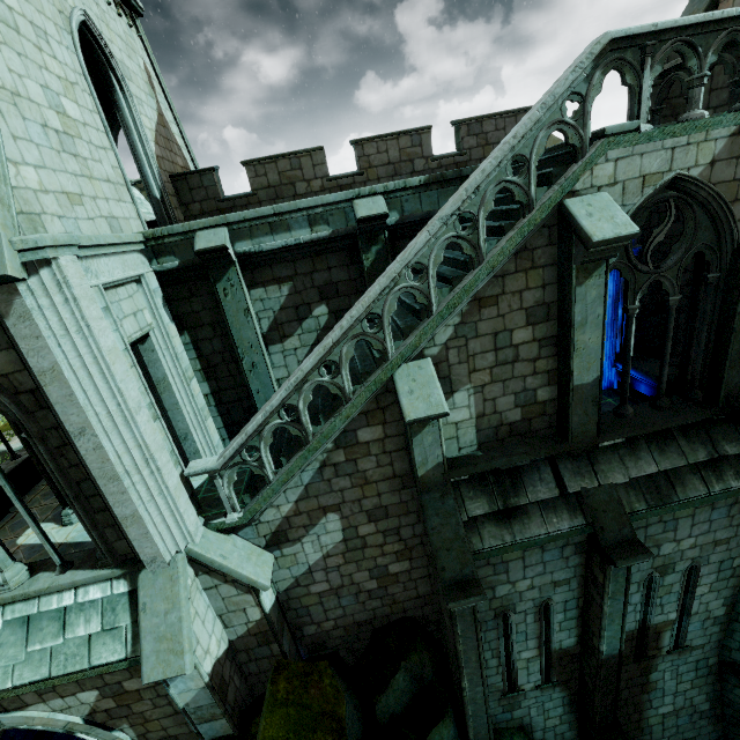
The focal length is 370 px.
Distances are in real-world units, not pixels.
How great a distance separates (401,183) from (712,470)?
8454mm

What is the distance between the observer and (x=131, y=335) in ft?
22.1

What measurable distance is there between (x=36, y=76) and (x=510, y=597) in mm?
12742

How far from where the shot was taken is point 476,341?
267 inches

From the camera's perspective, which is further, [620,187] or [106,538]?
[106,538]

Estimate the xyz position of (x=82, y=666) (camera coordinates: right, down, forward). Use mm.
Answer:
(-4869, 5025, 6270)

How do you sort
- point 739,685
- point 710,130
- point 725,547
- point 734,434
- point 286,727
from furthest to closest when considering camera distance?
point 739,685, point 725,547, point 734,434, point 286,727, point 710,130

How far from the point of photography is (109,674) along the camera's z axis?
6723 millimetres

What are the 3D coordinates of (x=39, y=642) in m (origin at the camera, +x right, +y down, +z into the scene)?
(-5.70, 4.70, 6.39)

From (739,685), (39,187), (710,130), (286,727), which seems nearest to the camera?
(39,187)

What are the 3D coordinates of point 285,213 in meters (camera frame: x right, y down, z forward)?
(-1.75, -3.23, 7.62)

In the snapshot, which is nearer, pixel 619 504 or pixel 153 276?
pixel 619 504

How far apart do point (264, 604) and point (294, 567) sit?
913mm

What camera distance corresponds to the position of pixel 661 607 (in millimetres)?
8688

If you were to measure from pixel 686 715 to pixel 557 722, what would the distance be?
3815 millimetres

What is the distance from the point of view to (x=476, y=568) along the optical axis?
7453 millimetres

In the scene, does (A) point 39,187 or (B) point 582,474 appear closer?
(A) point 39,187

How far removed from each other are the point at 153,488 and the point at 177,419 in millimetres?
2358

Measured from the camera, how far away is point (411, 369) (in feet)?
21.8

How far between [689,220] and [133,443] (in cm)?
1013

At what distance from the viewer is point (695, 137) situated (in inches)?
228

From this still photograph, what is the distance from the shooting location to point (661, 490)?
7.21m

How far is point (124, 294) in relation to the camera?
678 cm
